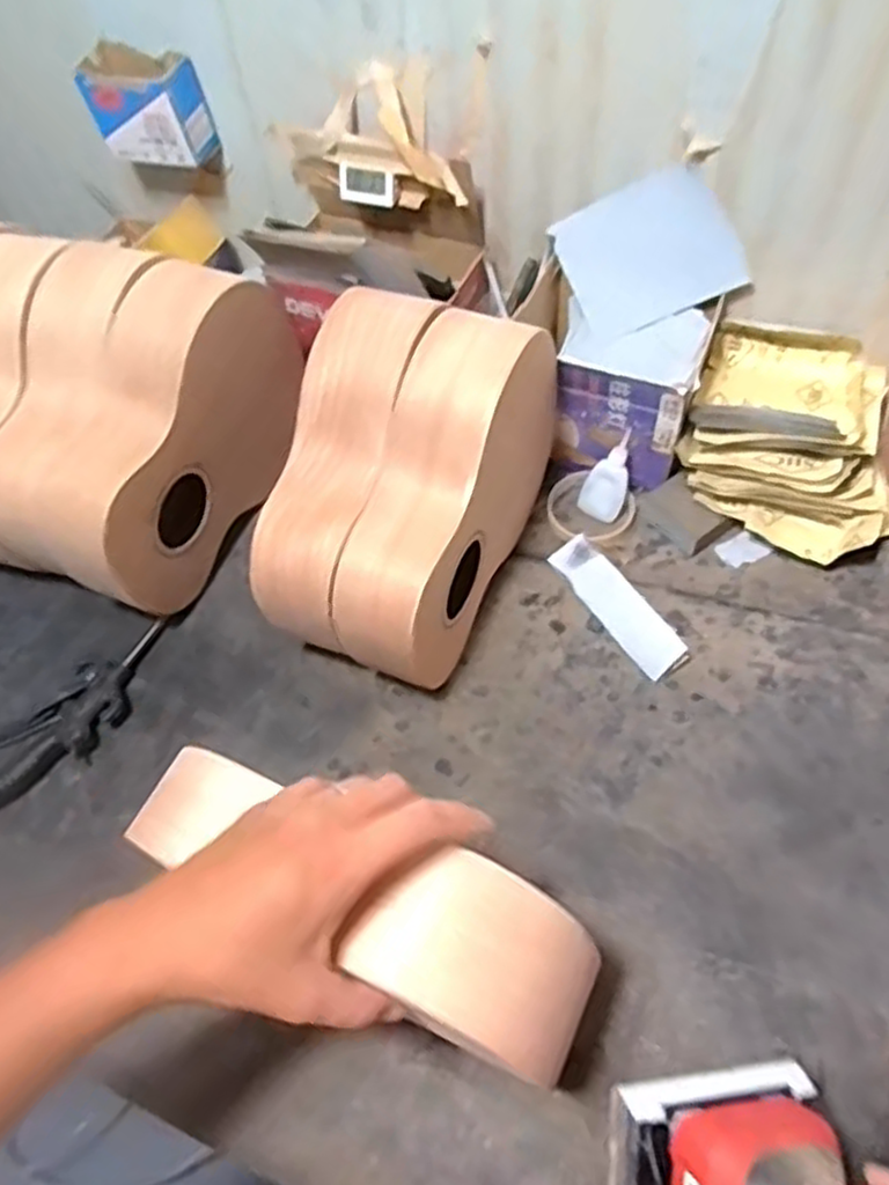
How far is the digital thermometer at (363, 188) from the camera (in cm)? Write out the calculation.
Endpoints: (338, 180), (396, 191)
Physical size ≈ 5.8 cm
Size in pixels = √((396 − 338)² + (191 − 180)²) = 59 px
Focal length ≈ 810 px
Depth = focal length × physical size ÷ size in pixels = 810 × 5.8 ÷ 59 = 79.6 cm
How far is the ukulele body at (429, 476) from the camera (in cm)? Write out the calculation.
Endpoints: (513, 321), (390, 677)
Physical size ≈ 31.2 cm
Size in pixels = √((513 − 390)² + (677 − 321)²) = 377 px
Depth = focal length × physical size ÷ size in pixels = 810 × 31.2 ÷ 377 = 67.0 cm
